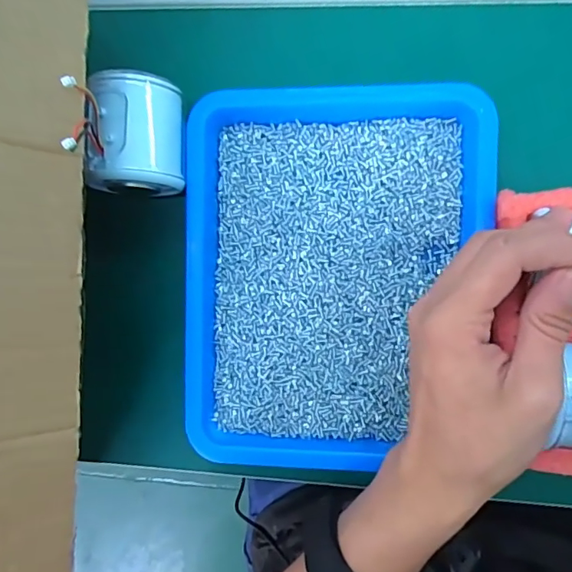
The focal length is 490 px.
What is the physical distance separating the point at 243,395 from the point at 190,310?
6.1 cm

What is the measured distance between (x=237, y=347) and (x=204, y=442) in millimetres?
59

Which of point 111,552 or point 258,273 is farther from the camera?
point 111,552

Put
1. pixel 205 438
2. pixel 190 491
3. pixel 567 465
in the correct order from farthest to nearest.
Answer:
pixel 190 491 → pixel 205 438 → pixel 567 465

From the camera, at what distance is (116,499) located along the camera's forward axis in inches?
41.28

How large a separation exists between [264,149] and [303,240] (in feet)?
0.198

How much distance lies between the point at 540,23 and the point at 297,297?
215mm

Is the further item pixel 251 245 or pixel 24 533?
pixel 251 245

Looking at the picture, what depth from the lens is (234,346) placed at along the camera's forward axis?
0.298m

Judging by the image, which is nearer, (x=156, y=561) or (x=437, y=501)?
(x=437, y=501)

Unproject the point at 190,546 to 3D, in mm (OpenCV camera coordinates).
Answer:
(-223, 608, 1135)

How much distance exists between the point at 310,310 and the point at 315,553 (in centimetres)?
12.8

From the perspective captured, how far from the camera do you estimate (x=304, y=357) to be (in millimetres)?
292

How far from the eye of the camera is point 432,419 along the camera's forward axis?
0.207m

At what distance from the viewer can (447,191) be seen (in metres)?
0.282

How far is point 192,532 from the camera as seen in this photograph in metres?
1.120

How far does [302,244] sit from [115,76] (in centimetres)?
13.9

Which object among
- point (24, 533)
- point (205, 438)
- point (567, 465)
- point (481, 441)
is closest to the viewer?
point (481, 441)

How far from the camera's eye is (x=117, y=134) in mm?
257

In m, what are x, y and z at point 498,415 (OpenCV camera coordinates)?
(0.084, 0.051, 0.191)

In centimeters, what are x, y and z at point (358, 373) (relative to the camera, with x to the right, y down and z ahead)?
(4.3, 5.2, 28.8)

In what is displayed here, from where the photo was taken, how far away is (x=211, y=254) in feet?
0.972

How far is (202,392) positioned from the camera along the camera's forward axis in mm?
291
